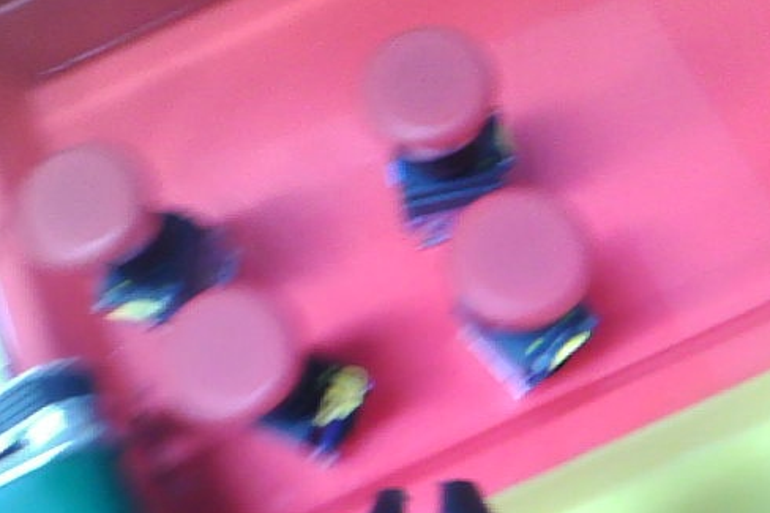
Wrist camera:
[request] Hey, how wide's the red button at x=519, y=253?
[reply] roughly 1.4 inches
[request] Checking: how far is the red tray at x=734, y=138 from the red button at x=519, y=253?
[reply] My estimate is 5.3 inches.
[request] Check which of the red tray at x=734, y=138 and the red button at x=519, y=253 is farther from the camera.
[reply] The more distant is the red tray.
